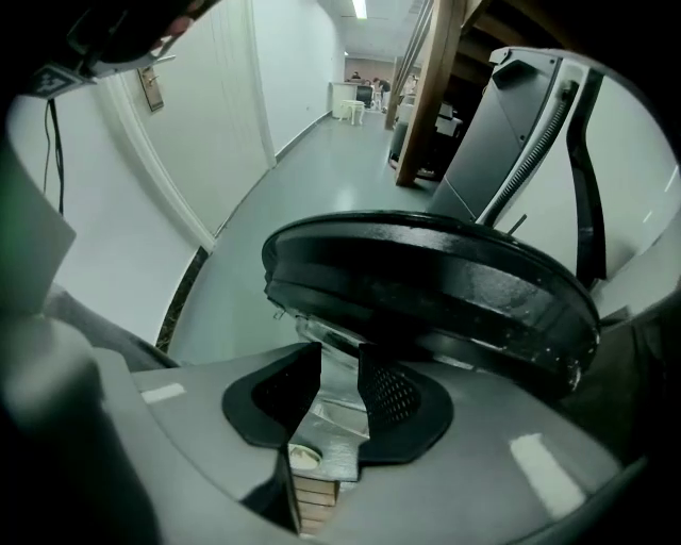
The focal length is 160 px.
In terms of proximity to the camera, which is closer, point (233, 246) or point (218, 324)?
point (218, 324)

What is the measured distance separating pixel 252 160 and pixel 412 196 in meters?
1.37

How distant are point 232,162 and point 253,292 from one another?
94.4 cm

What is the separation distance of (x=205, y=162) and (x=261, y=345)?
108.1 centimetres

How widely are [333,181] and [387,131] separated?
199.9 cm

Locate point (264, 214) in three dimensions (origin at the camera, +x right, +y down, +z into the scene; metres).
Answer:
(-0.541, -0.367, 1.051)

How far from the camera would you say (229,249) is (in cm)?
89.7

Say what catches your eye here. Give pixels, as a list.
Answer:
- black door (427, 281)

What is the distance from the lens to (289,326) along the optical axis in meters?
0.69

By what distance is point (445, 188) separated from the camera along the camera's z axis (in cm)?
58.7

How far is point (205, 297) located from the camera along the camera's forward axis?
28.94 inches

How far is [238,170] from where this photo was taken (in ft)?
3.25

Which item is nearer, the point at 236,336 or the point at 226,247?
the point at 236,336

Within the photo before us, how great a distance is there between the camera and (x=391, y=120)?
85.21 inches

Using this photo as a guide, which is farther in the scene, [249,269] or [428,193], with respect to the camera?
[428,193]

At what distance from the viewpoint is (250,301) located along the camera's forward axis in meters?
0.74

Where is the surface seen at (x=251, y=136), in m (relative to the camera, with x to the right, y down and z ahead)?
(-0.711, -1.035, 0.980)

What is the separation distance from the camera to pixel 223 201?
93.9 cm
